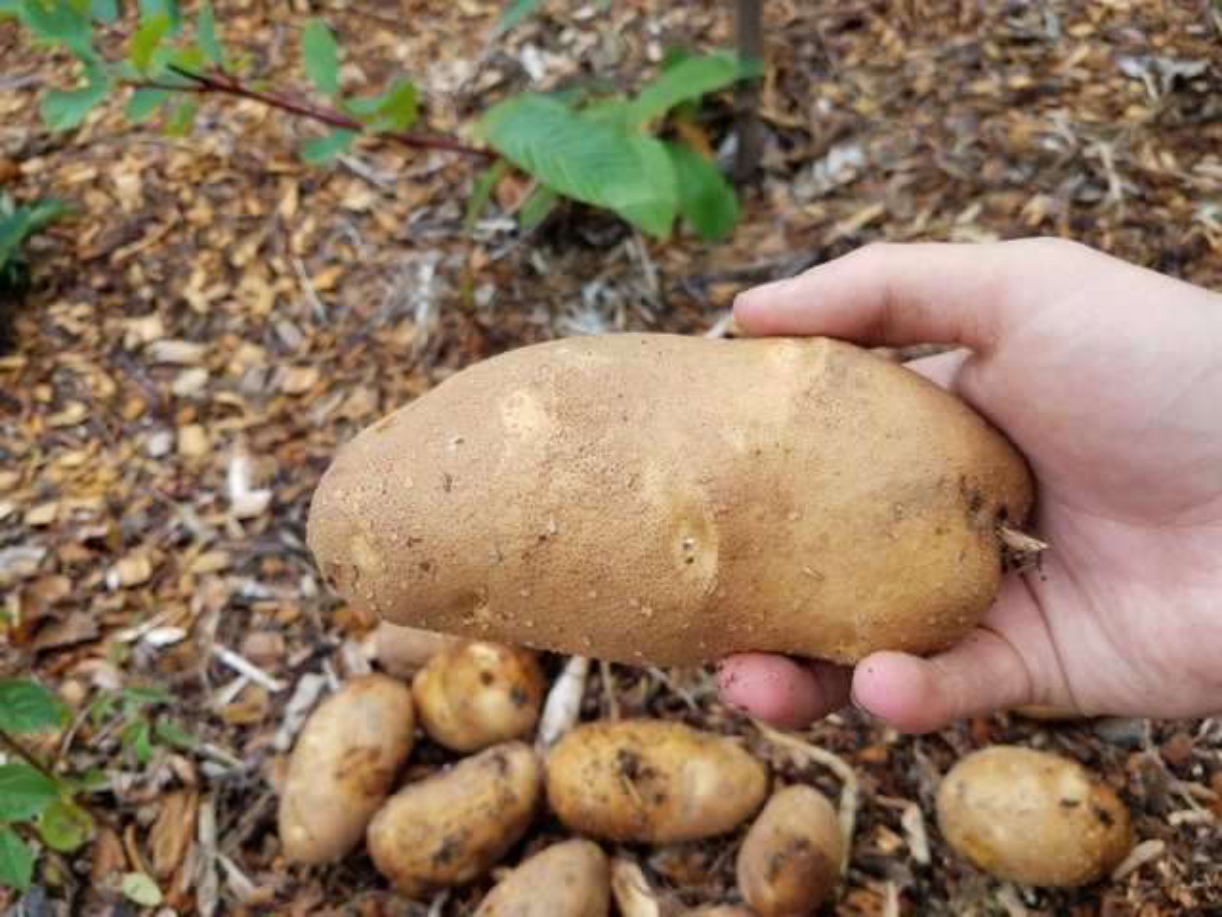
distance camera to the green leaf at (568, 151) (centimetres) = 75.9
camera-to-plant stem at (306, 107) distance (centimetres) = 80.3
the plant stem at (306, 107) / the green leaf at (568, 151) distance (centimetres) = 14.0
